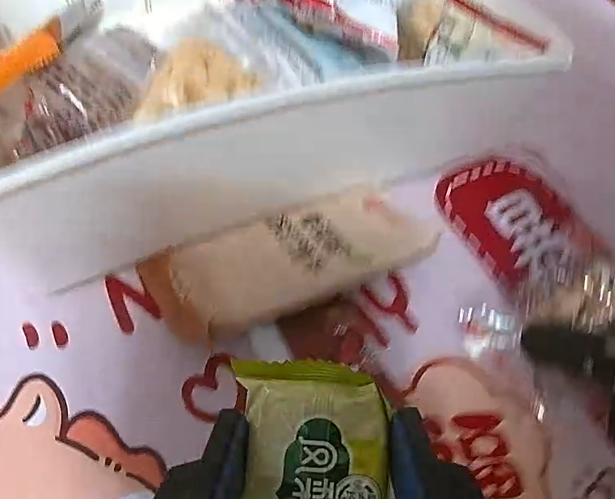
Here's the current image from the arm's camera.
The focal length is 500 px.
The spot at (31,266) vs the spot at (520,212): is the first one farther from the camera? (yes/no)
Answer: No.
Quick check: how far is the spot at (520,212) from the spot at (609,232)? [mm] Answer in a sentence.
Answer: I get 70 mm.
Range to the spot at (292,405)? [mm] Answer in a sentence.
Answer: It's about 111 mm away.
